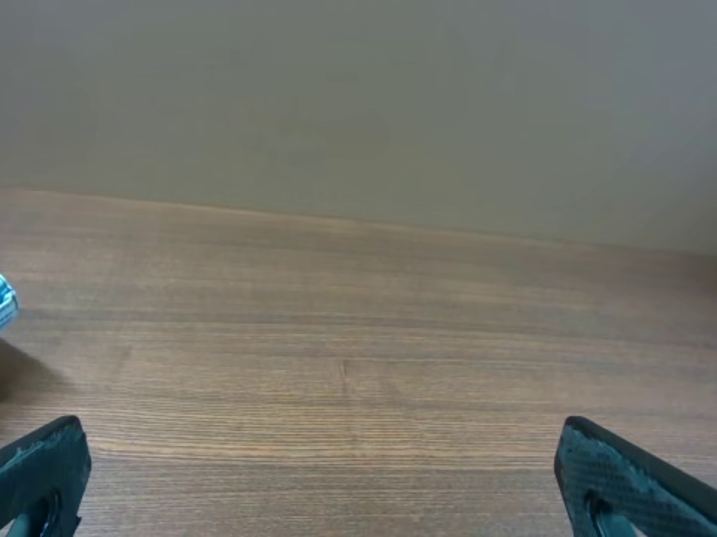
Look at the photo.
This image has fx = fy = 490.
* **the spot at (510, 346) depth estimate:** 44.9 cm
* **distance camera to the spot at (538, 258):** 63.2 cm
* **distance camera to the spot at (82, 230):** 48.7 cm
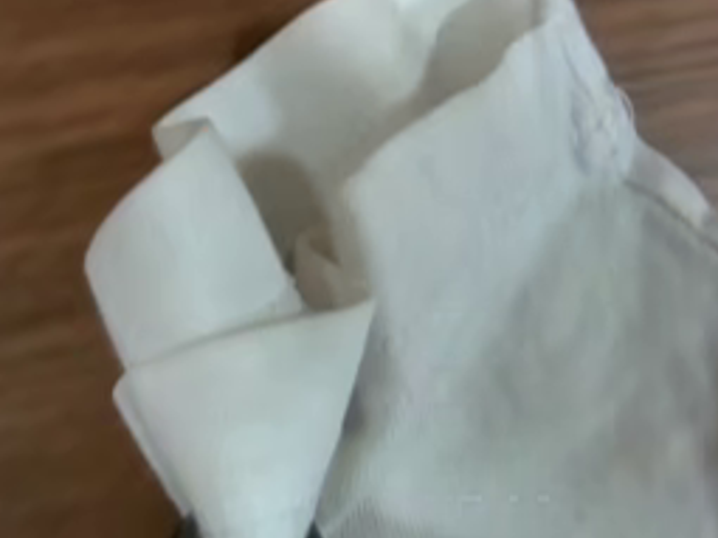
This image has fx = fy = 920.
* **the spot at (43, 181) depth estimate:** 10.0 cm
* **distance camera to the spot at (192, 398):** 9.4 cm
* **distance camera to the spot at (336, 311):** 10.7 cm
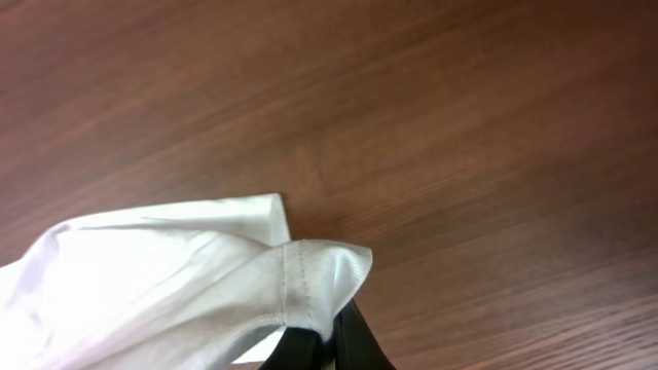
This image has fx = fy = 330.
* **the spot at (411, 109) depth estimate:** 28.7 cm
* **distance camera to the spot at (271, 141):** 30.3 cm
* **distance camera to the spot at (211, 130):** 31.3 cm
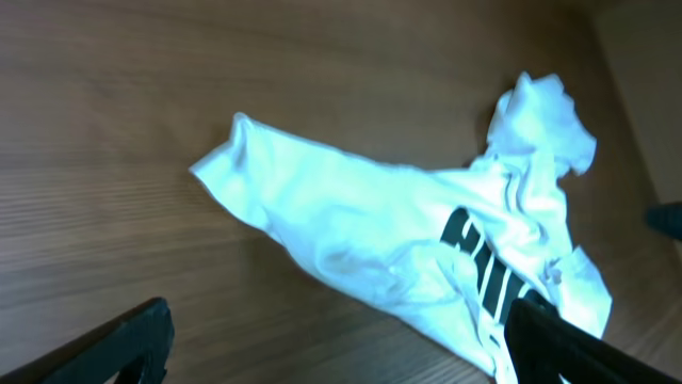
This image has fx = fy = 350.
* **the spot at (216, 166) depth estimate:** 21.8 cm
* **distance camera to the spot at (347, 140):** 29.1 cm
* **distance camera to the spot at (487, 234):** 34.8 cm
